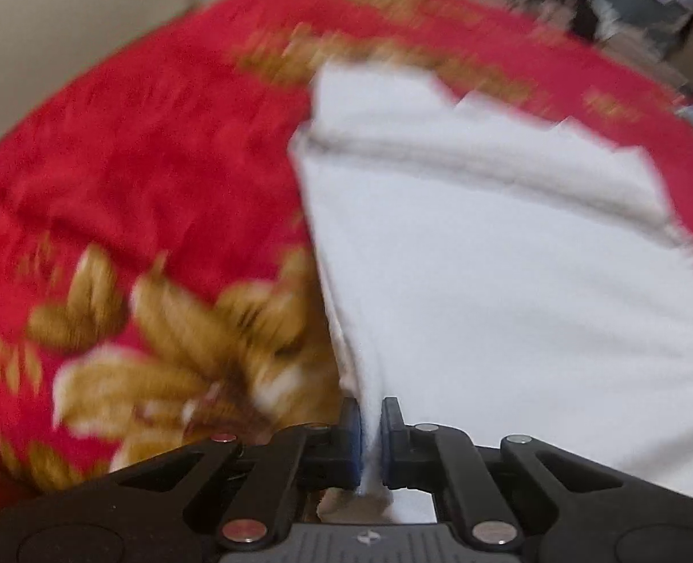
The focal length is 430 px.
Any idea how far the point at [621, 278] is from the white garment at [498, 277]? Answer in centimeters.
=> ~14.0cm
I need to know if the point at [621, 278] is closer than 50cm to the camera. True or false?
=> True
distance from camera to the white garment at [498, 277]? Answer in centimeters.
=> ~29.5cm
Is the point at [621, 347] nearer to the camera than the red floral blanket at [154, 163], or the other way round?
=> The point at [621, 347]
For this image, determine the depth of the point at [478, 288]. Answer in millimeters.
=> ~283mm
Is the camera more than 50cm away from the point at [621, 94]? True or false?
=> True
